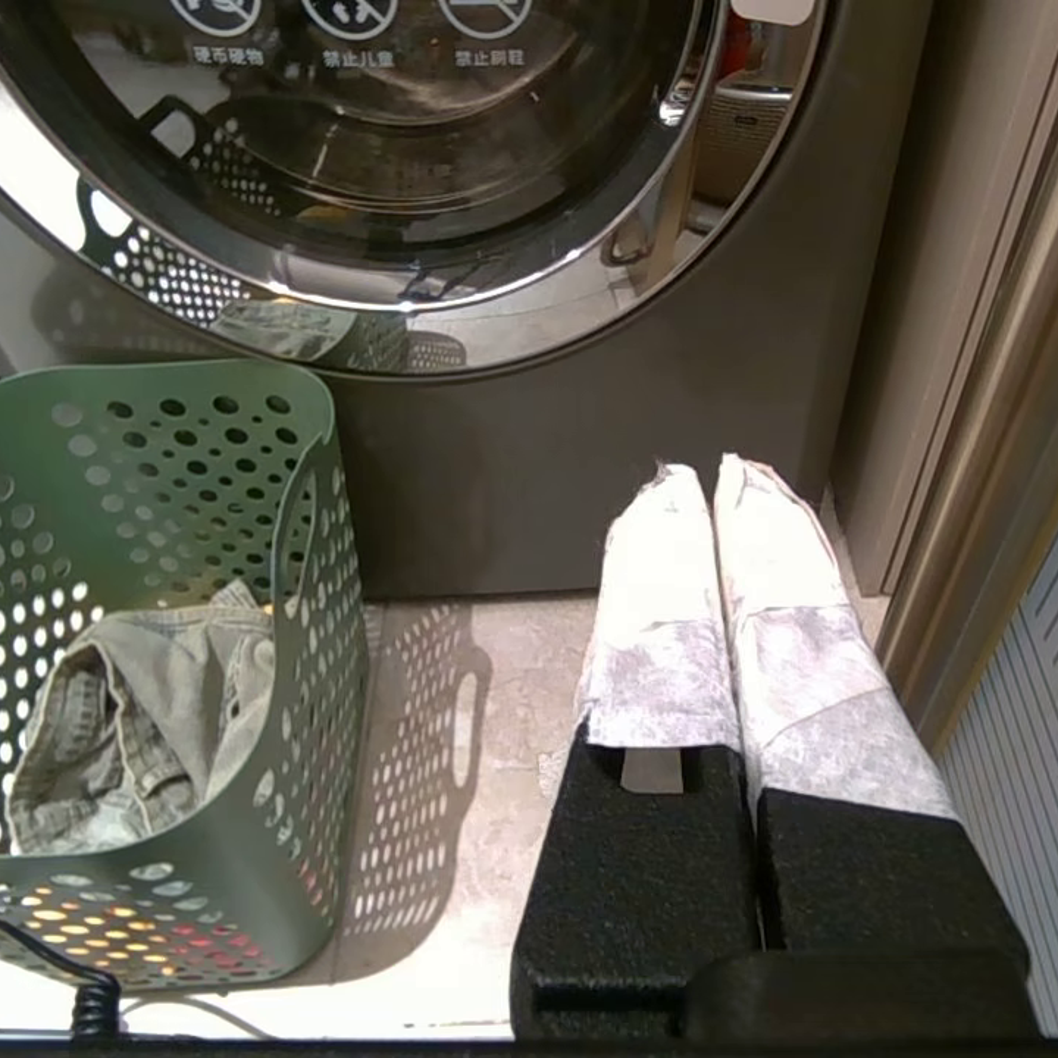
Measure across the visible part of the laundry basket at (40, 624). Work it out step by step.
True size ≈ 37.1 cm
Edges: (29, 927), (50, 370)
Apparent size = √((50 − 29)² + (927 − 370)²) = 557 px
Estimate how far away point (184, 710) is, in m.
0.693
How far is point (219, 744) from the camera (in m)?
0.701
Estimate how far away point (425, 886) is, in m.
0.721
